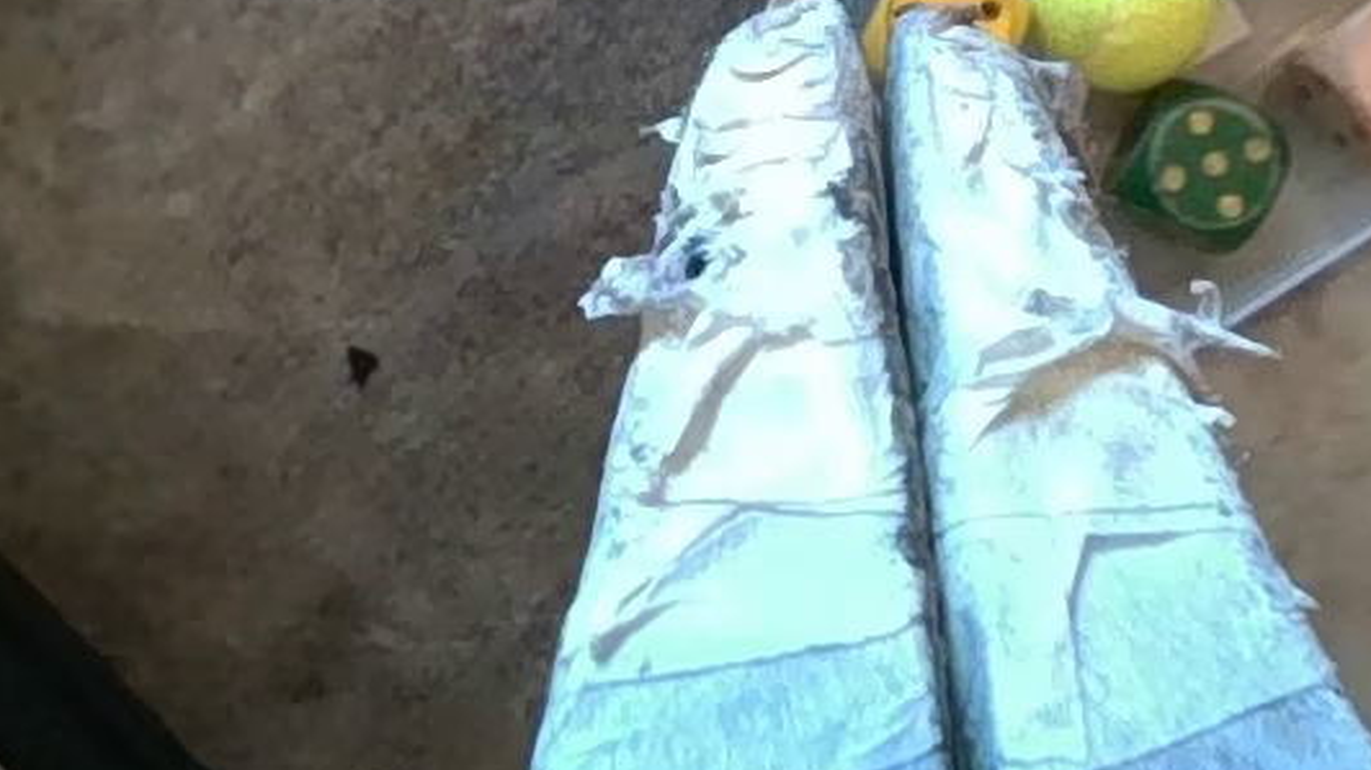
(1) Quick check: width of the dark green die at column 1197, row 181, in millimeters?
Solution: 53mm
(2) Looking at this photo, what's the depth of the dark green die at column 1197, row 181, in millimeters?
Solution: 581mm
